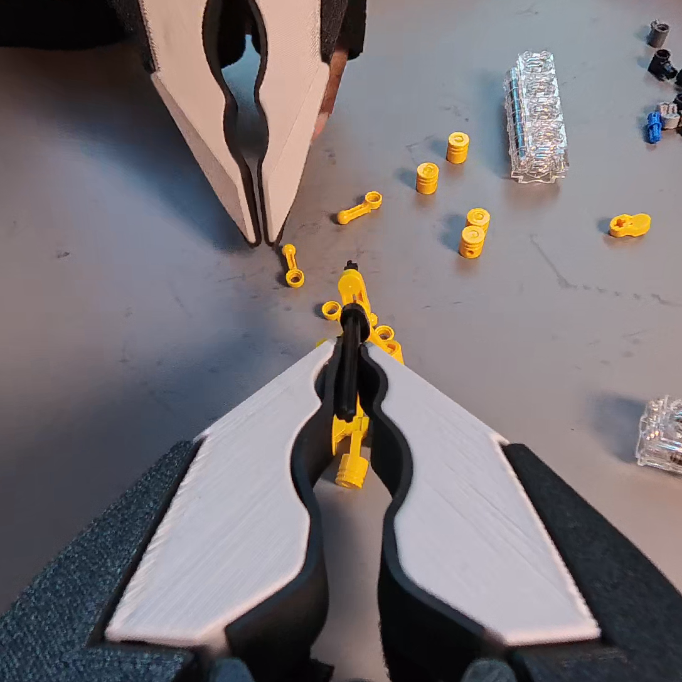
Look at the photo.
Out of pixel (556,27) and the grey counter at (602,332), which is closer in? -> the grey counter at (602,332)
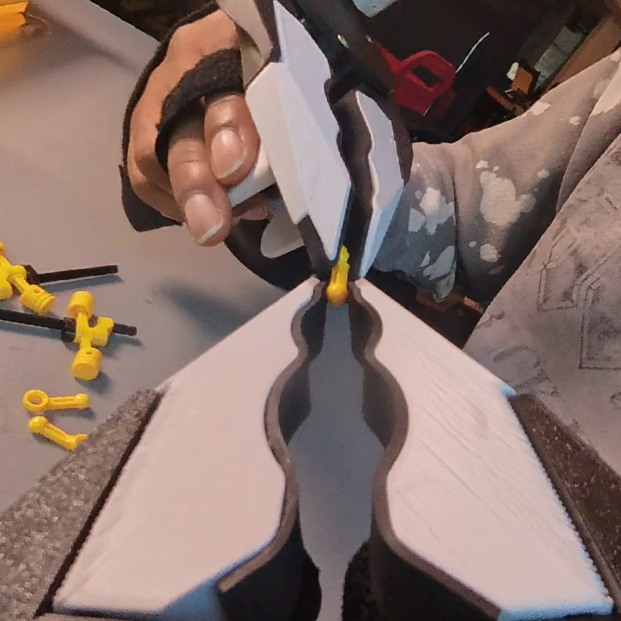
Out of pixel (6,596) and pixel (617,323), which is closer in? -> pixel (6,596)
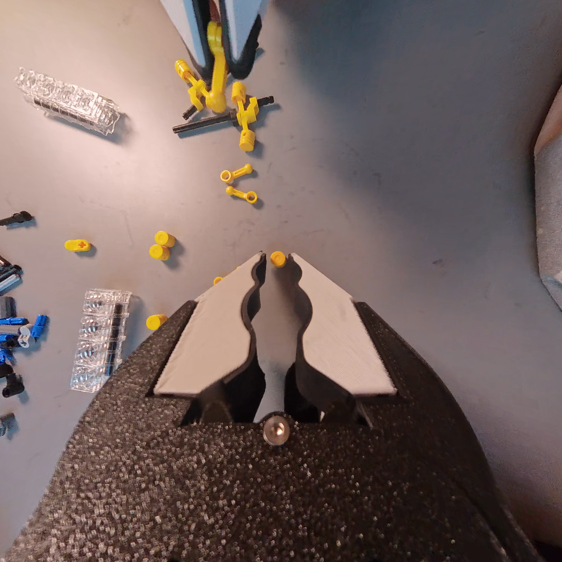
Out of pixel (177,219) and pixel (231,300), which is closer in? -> pixel (231,300)
